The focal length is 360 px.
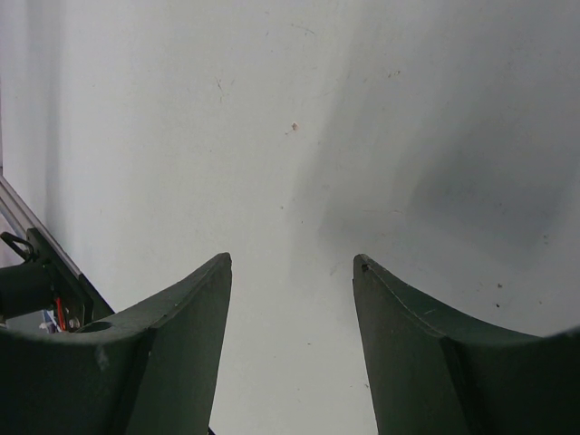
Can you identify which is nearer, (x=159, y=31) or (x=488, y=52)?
(x=488, y=52)

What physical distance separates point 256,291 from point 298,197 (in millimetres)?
74

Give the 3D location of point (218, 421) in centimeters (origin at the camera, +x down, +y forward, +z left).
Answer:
(16.2, 28.3, 6.1)

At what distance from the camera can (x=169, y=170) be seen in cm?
28.6

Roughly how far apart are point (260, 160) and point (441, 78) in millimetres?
113

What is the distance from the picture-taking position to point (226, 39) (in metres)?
0.229

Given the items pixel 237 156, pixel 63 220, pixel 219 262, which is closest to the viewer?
pixel 219 262

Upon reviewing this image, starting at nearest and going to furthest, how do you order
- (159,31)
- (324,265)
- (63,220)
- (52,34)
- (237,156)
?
(324,265) → (237,156) → (159,31) → (52,34) → (63,220)

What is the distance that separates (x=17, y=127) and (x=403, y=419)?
25.20 inches

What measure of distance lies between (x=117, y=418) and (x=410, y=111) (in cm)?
15.5

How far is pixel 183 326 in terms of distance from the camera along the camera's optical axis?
86mm

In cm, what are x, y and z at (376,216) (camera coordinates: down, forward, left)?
(-0.2, 17.8, -4.1)

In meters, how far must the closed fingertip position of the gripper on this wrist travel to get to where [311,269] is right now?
0.060

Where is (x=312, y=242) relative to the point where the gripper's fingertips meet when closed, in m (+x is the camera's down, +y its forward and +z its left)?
(-0.004, 0.055, -0.012)

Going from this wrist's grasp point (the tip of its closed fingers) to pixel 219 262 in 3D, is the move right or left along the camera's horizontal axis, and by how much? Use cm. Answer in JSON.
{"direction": "left", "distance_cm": 2.6}

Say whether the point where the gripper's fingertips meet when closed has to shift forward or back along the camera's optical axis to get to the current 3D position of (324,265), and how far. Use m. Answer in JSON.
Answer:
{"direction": "forward", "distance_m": 0.051}

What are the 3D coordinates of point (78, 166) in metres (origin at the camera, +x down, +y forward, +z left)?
(-0.061, 0.397, 0.244)

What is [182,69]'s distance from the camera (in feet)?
0.853

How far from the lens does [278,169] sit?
21.4 cm

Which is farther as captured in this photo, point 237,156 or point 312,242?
point 237,156

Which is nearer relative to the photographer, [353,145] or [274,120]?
[353,145]

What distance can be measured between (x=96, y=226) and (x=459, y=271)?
36.8cm

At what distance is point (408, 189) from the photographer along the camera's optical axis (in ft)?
0.545

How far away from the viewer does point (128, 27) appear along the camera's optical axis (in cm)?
30.0

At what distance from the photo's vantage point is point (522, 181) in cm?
13.7

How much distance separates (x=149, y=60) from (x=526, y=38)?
0.263 meters

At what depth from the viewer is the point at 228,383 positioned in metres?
0.269
